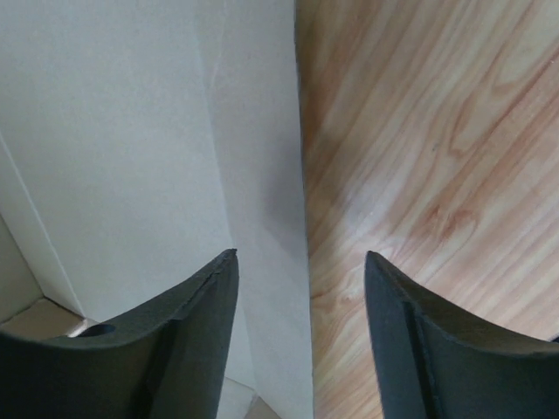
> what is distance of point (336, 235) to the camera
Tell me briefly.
Looking through the camera, point (336, 235) is about 0.169 m away.
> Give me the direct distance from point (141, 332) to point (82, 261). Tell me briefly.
The segment joining point (141, 332) and point (82, 261) has a length of 0.264 m.
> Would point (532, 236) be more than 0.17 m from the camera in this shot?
nope
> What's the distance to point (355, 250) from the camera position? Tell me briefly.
The camera is separated from point (355, 250) by 0.168 m.
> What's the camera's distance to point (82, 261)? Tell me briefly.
The estimated depth of point (82, 261) from the camera is 0.303 m.
